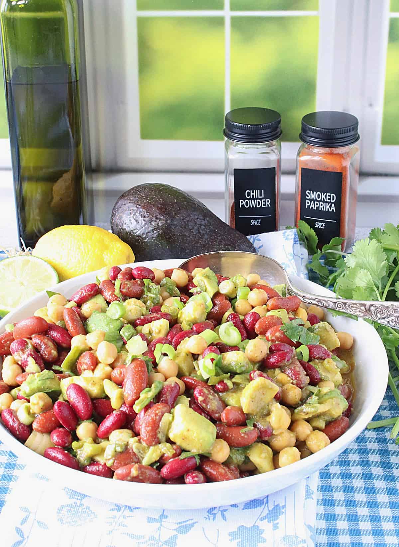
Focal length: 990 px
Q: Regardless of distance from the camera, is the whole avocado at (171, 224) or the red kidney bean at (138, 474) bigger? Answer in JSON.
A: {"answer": "whole avocado"}
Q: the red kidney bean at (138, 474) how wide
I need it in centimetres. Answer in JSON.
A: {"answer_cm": 0.9}
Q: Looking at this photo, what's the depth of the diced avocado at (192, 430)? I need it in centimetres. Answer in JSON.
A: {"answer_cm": 50.2}
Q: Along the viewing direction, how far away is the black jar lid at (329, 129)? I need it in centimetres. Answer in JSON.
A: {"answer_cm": 69.8}
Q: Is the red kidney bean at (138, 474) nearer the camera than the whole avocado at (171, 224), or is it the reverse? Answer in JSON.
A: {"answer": "red kidney bean"}
